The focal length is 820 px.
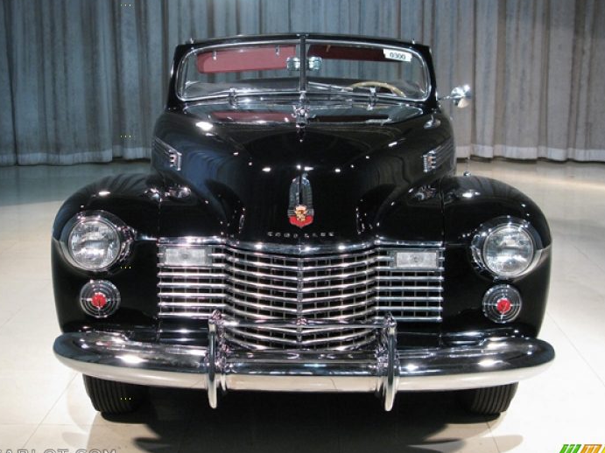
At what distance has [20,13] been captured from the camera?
9.15m

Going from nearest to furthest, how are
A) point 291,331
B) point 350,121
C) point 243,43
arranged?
point 291,331
point 350,121
point 243,43

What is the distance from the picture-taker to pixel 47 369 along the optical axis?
3.50m

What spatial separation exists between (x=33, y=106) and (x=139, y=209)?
7.15 m

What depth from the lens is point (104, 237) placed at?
273 cm

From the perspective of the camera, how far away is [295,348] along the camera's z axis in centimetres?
263

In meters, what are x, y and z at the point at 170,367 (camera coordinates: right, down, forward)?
(-0.40, 0.42, 2.47)

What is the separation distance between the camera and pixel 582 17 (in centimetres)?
957

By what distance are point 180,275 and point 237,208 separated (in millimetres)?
291

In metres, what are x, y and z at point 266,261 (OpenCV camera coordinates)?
(-0.11, 0.11, 2.62)

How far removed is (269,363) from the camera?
244 centimetres

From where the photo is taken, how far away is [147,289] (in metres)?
2.72

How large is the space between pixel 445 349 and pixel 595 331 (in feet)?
5.70

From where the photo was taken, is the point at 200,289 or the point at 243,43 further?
the point at 243,43

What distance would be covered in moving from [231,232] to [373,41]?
1545 mm

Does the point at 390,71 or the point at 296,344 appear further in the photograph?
the point at 390,71

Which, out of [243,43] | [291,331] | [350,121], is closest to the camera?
[291,331]

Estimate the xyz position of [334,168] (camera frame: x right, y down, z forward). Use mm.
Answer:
(106, -196, 2779)

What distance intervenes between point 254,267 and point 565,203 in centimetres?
511

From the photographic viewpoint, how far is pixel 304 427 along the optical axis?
9.73 ft

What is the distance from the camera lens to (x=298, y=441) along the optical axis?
9.41 feet

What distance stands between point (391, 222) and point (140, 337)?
0.91 m

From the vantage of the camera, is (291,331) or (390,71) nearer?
(291,331)
